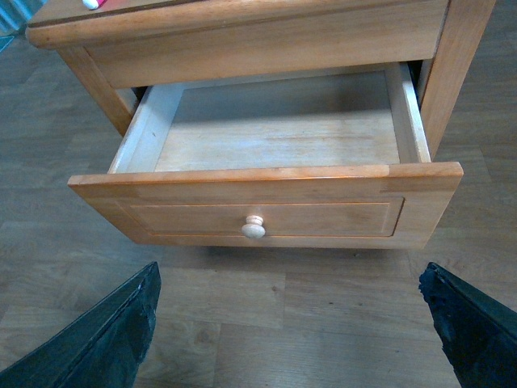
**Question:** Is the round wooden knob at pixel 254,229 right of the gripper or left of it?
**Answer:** left

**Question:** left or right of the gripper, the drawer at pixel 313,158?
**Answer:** right

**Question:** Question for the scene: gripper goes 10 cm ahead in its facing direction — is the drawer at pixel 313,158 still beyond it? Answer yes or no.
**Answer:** Yes

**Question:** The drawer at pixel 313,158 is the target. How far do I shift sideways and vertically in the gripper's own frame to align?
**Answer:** 6.0 cm to the right and 9.4 cm down

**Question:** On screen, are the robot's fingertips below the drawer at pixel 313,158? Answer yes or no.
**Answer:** Yes

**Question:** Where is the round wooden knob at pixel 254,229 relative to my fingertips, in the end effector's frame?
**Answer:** 1.4 cm to the left, 13.2 cm down and 20.5 cm forward

